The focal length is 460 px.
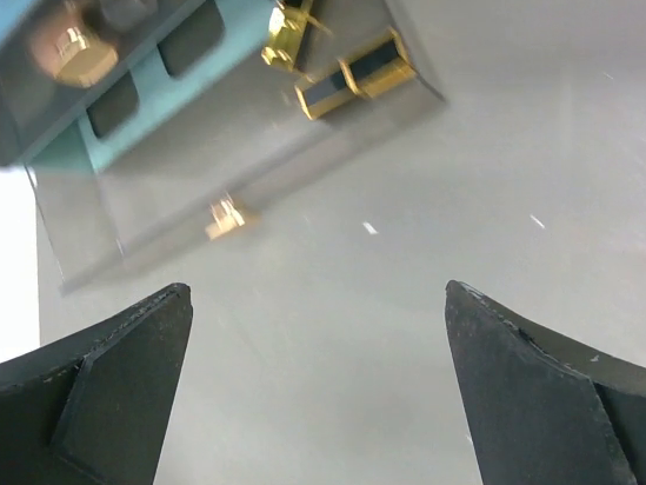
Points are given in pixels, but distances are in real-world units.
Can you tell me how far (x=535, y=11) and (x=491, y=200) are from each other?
11.3 cm

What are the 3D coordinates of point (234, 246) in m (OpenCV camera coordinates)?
(-0.073, 0.003, 0.382)

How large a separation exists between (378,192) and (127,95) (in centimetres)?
26.4

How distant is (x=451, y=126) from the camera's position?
0.968ft

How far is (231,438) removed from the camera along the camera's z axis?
399 mm

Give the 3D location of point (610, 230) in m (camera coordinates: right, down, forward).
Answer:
(0.162, -0.007, 0.260)

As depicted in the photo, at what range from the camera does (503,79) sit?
0.915 feet

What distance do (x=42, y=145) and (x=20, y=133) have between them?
0.096 feet

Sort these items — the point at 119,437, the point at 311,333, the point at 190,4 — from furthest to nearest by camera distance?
the point at 311,333 → the point at 190,4 → the point at 119,437

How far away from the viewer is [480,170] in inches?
11.39

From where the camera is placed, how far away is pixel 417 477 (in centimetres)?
32.4

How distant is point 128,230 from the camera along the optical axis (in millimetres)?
438

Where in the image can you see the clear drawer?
(166, 211)

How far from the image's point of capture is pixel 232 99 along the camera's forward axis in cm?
37.1

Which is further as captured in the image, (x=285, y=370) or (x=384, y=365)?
(x=285, y=370)

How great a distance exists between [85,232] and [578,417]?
473 millimetres

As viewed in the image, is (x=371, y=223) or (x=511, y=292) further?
(x=371, y=223)

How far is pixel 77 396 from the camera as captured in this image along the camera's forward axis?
3.19 inches
